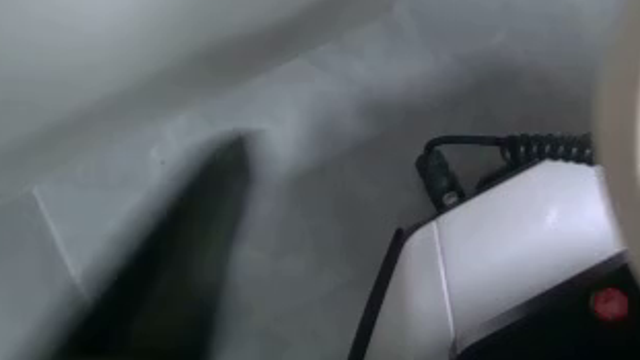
- What's the camera's distance to the spot at pixel (511,237)?
1. 47.9 cm 2. 139.3 cm 3. 81.7 cm
- 1.
- camera to the spot at pixel (373,66) distance pls
1. 27.7 cm 2. 44.9 cm 3. 73.0 cm
- 3.
- Compute the depth of the spot at pixel (95,52) in camera coordinates.
1. 96.3 cm 2. 41.9 cm 3. 63.6 cm 4. 145.9 cm
- 2.
- how far between the spot at pixel (95,52) and the spot at pixel (451,60)
1. 41.2 cm 2. 84.0 cm
- 1.
